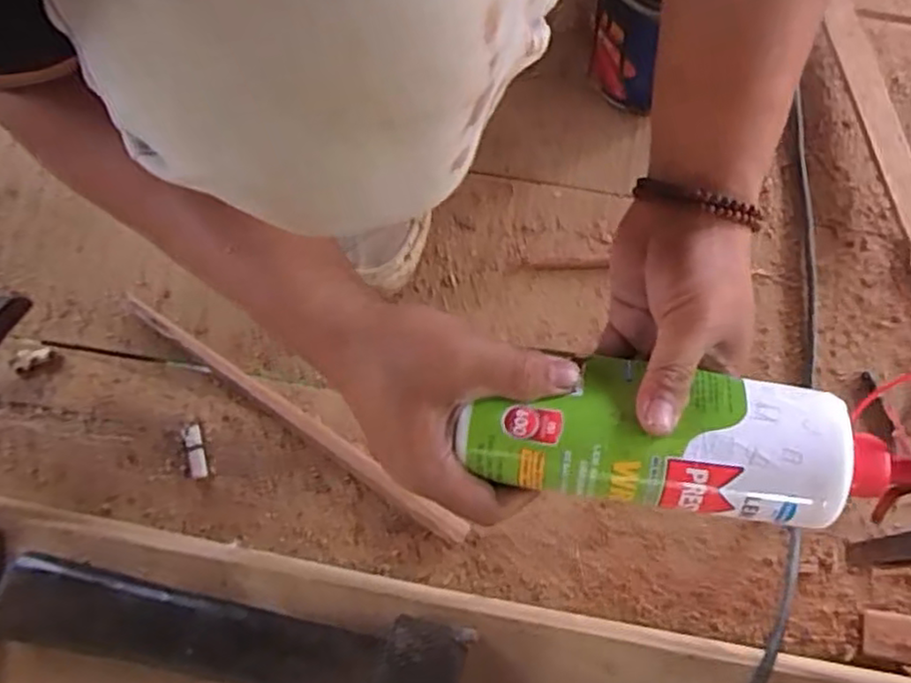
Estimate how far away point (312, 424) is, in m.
0.507
